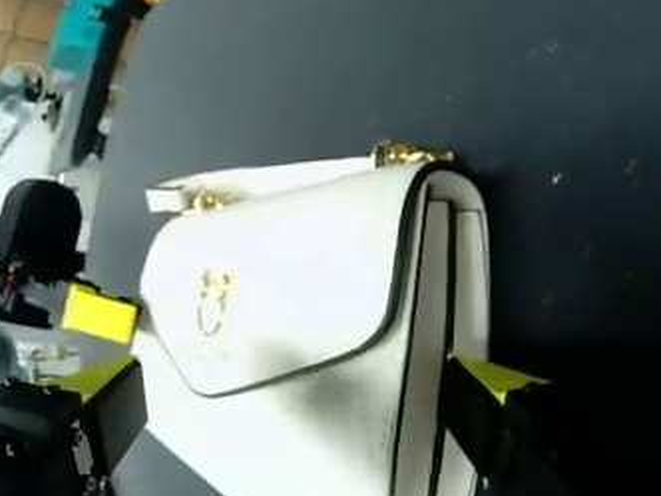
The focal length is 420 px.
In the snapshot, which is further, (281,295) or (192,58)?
(192,58)

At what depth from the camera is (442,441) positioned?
113 mm

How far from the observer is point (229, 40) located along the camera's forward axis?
0.325m

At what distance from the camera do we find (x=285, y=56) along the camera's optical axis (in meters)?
0.255

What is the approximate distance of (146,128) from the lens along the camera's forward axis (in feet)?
1.547

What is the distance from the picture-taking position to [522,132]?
13.7 cm

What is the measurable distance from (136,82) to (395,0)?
1.720ft

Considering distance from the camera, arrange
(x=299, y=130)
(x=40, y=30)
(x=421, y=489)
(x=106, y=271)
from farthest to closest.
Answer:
(x=40, y=30) > (x=106, y=271) > (x=299, y=130) > (x=421, y=489)

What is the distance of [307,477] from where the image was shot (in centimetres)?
11.6

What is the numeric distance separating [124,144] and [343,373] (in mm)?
563

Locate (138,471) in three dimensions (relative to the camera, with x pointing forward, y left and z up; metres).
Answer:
(0.385, 0.203, -0.253)

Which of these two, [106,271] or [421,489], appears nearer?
[421,489]

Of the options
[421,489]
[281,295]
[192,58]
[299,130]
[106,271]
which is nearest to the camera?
[421,489]

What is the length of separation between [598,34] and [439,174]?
0.082 m

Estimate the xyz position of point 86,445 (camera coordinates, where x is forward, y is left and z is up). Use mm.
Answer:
(74, 52, -45)

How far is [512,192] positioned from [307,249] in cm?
7.5

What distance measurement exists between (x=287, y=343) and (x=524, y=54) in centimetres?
13.4

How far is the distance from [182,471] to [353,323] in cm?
28.4

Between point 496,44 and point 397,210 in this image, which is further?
point 496,44

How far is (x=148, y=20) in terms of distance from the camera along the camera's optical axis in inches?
23.53

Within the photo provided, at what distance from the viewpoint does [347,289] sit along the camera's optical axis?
11.6cm

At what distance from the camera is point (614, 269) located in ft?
0.360

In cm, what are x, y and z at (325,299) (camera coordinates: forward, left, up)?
(12.2, 0.1, -1.5)
